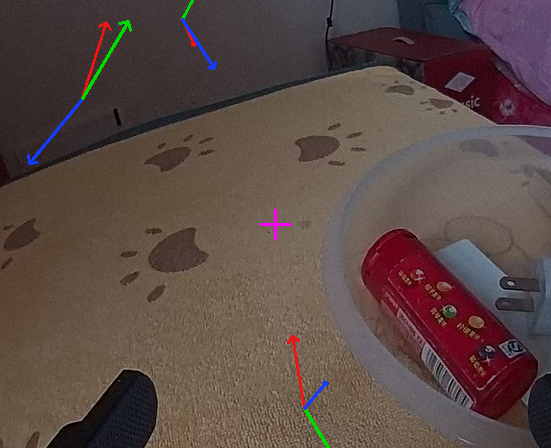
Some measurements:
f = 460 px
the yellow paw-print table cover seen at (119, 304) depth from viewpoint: 252 millimeters
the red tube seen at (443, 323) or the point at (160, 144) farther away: the point at (160, 144)
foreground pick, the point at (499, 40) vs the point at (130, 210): the point at (130, 210)
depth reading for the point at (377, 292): 195 millimeters
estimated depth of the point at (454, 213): 258 millimeters
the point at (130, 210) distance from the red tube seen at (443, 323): 251 millimeters
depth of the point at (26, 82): 1335 millimeters
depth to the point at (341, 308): 175 millimeters
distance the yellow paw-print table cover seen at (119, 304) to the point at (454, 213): 206 millimeters
